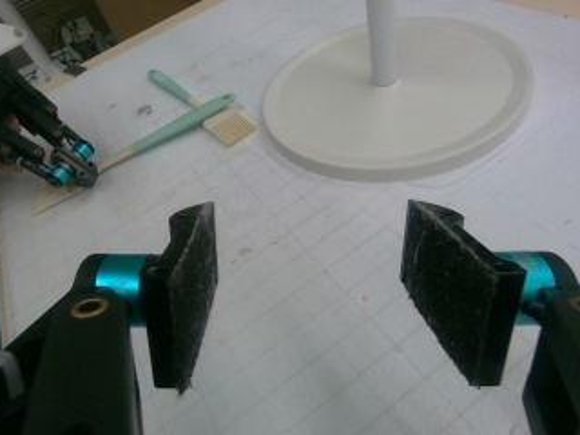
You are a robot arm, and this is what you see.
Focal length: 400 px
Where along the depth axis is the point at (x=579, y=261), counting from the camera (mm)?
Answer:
206 millimeters
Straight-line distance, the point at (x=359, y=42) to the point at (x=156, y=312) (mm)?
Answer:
364 millimeters
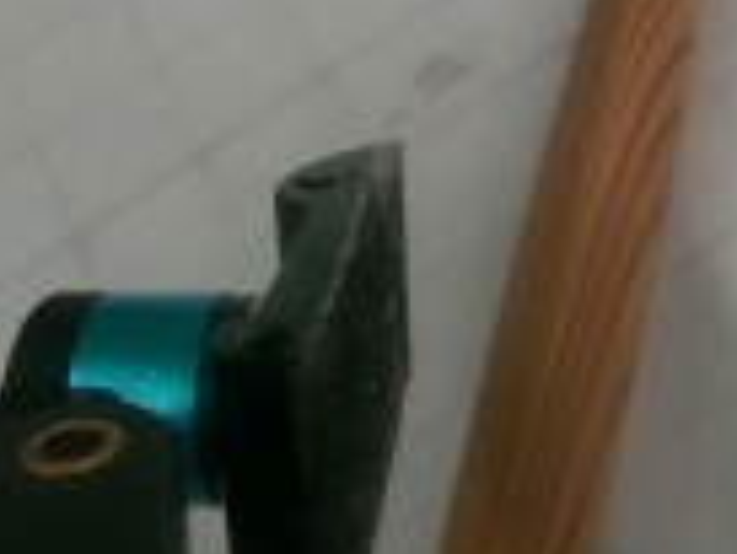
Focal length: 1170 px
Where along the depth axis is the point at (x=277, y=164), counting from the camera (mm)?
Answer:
185 millimeters
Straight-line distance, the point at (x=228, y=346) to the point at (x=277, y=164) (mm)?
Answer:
111 millimeters
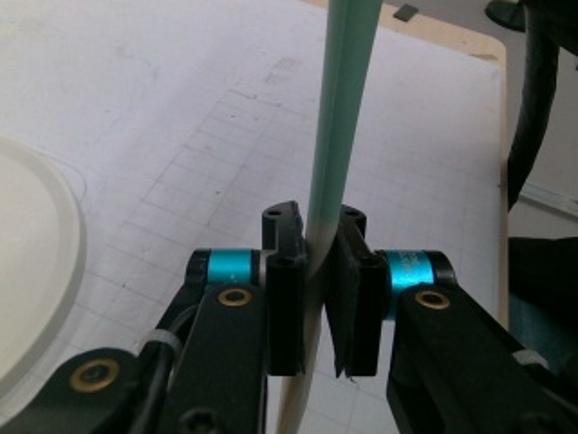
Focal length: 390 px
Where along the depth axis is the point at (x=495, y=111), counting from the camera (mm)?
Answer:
380 millimeters
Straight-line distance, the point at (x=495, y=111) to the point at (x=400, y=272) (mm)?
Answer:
364 millimeters
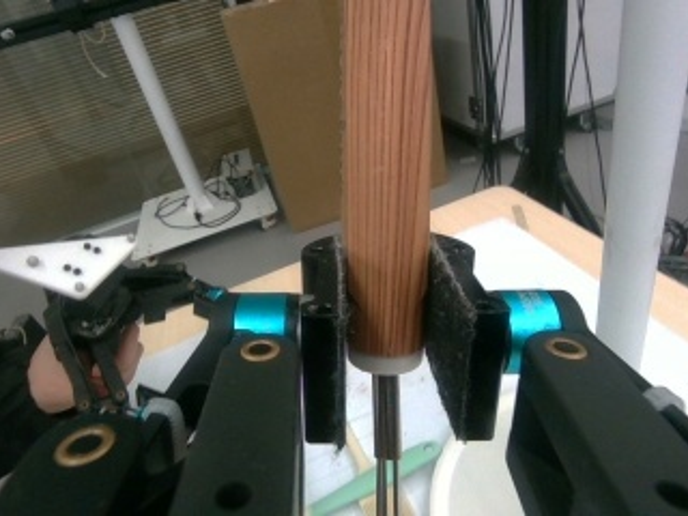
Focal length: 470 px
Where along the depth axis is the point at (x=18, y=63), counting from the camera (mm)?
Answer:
2097 millimeters
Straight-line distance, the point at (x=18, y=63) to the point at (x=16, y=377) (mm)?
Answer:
2346 millimeters
